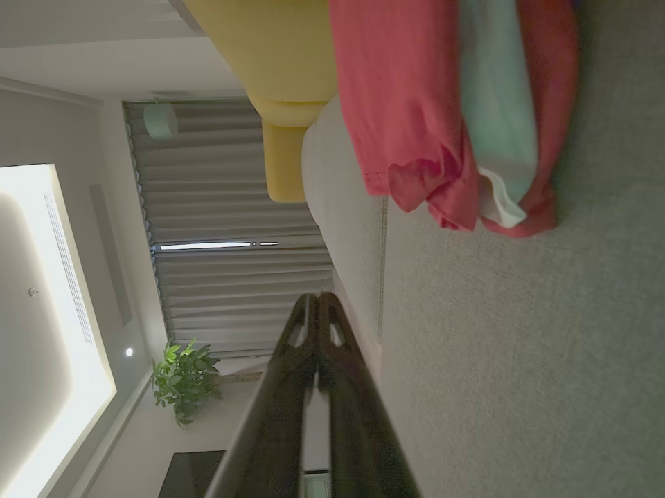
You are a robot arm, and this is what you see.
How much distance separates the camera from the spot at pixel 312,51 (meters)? 0.696 meters
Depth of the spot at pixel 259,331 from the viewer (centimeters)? 409.0 centimeters
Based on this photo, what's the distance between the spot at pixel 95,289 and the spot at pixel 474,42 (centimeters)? 375.1 centimeters
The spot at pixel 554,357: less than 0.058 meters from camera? no
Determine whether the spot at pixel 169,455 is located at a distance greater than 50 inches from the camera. yes
